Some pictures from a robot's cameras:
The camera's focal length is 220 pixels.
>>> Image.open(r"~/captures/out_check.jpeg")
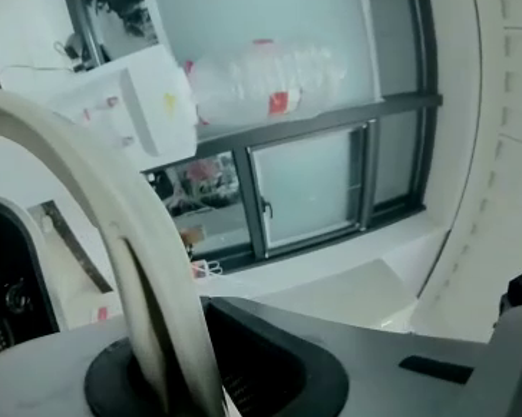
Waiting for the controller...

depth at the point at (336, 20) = 0.971m
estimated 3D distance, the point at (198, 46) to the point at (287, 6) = 0.512m
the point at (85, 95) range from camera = 0.381m
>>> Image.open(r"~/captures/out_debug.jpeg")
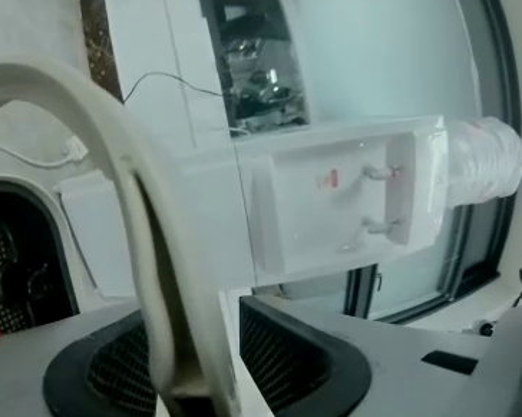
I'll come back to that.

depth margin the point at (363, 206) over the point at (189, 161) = 0.080m
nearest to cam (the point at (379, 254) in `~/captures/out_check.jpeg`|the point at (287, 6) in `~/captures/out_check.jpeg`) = The point at (287, 6) in `~/captures/out_check.jpeg`
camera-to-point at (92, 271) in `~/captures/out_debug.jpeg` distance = 0.389m
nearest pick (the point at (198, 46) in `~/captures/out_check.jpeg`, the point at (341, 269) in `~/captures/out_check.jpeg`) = The point at (198, 46) in `~/captures/out_check.jpeg`
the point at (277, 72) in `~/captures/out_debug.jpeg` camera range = 0.882m
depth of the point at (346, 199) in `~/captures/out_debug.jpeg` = 0.424m
